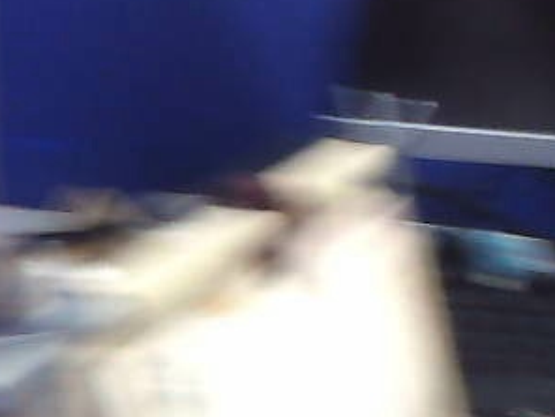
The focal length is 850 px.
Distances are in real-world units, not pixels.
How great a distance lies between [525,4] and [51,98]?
27.9cm

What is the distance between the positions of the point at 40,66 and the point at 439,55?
0.786 feet

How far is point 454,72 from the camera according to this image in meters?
0.406

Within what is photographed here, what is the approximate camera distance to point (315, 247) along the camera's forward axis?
30.7cm

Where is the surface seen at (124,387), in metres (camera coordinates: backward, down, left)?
(-0.217, 0.045, 0.038)

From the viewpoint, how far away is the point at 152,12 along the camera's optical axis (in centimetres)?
50.4

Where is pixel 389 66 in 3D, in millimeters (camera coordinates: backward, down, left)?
(-404, -66, -52)

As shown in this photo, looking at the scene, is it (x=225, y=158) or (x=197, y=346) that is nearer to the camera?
(x=197, y=346)

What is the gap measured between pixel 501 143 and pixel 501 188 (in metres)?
0.162

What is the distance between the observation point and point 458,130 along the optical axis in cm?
40.8

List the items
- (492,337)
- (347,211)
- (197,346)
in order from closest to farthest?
(197,346), (347,211), (492,337)

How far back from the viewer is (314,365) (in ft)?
0.956

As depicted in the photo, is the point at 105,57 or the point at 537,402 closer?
the point at 537,402

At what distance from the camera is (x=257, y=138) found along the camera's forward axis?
526 millimetres

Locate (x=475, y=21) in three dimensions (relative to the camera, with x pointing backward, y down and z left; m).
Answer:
(-0.399, -0.087, -0.092)

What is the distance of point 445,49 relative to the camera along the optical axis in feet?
1.320

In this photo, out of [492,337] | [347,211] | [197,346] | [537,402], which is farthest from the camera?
[492,337]

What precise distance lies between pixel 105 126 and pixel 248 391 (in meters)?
0.309

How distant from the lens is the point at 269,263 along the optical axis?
0.280 m

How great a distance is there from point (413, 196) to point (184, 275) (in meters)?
0.348

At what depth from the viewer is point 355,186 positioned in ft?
1.107

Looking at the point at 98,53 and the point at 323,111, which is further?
the point at 98,53

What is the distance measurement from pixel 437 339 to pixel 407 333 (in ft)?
0.238
